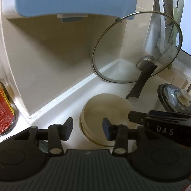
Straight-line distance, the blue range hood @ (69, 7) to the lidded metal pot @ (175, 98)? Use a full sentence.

The vector from the blue range hood @ (69, 7) to the lidded metal pot @ (175, 98) has a length of 36.5cm.

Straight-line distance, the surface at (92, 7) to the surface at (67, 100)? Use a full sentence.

The vector from the surface at (92, 7) to the surface at (67, 100) has a length of 24.0cm.

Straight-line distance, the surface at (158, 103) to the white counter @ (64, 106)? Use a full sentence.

The vector from the surface at (158, 103) to the white counter @ (64, 106) has a length of 30.3cm.

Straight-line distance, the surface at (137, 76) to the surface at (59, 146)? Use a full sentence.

The vector from the surface at (137, 76) to the surface at (59, 146) has a length of 49.1cm.

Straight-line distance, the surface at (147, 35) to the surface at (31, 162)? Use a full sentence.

The vector from the surface at (147, 35) to the surface at (31, 162) has a length of 53.5cm.

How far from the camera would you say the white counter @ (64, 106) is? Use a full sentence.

The range from the camera to the white counter @ (64, 106) is 29.7cm.

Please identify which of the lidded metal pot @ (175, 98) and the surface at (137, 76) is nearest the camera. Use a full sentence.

Between the surface at (137, 76) and the lidded metal pot @ (175, 98), the nearer to the camera turns out to be the lidded metal pot @ (175, 98).

